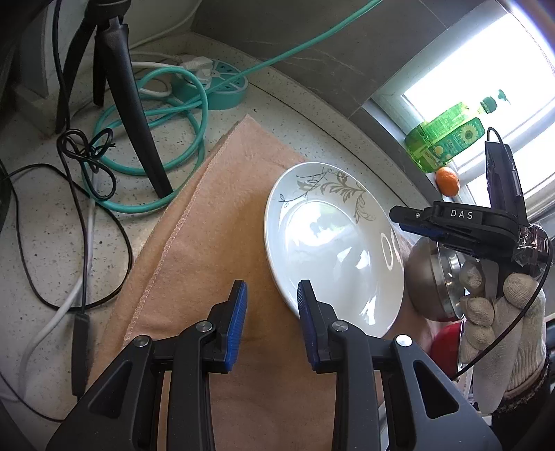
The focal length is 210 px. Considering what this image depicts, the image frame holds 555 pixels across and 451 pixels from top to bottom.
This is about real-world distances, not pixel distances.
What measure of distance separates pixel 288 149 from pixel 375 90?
0.217 metres

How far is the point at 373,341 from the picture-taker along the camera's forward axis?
2.83 inches

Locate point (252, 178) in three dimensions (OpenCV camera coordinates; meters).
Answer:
(-0.019, -0.047, 0.191)

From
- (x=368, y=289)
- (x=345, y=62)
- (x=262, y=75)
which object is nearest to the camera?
(x=368, y=289)

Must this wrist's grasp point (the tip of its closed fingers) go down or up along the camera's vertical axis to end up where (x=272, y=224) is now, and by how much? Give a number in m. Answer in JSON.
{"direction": "up", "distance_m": 0.039}

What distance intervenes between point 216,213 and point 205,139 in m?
0.120

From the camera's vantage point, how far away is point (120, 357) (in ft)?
0.173

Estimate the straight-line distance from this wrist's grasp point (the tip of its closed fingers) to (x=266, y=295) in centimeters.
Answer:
3.0

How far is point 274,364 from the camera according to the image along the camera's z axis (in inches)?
5.48

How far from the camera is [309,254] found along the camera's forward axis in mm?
190

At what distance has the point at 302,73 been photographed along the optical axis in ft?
0.962

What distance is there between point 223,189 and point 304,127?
0.239 metres

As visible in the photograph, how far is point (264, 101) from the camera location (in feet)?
1.034

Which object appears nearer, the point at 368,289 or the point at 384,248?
the point at 368,289

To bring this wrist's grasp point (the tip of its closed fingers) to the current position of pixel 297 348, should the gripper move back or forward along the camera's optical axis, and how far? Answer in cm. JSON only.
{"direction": "forward", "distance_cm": 2.1}

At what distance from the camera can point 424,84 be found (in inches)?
12.36

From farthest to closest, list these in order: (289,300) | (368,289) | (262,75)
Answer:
(262,75)
(368,289)
(289,300)

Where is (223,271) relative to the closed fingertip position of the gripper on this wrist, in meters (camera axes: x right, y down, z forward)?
(-0.035, -0.005, 0.017)

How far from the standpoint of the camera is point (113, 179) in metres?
0.133

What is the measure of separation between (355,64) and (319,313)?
36.4 centimetres

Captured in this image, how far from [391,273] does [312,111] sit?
0.299m

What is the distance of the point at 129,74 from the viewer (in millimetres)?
85

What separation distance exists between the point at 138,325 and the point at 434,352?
1.268ft

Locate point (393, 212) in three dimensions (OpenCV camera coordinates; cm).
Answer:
(13.3, -2.0, 21.0)

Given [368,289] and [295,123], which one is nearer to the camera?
[368,289]

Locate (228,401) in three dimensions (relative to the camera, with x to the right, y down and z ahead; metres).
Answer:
(-0.032, 0.122, 0.113)
